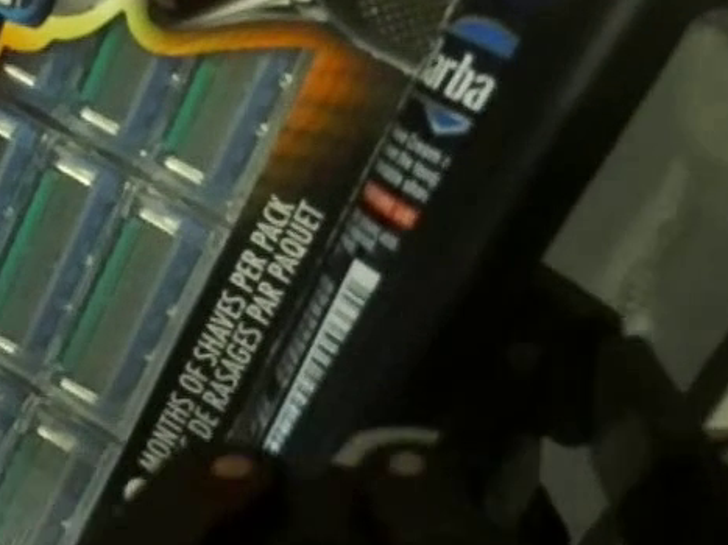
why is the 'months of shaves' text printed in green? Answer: It isn't, that text is white.
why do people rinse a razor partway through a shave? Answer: Rinsing clears out hair and foam so the blades don't clog.
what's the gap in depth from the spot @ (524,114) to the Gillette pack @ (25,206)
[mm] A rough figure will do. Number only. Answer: 44
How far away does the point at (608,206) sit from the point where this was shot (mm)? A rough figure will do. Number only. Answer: 172
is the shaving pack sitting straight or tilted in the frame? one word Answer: Tilted
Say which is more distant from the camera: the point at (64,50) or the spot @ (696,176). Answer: point at (64,50)
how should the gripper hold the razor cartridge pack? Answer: Grip it lightly by the edges so the clear plastic over the cartridges doesn't get crushed.
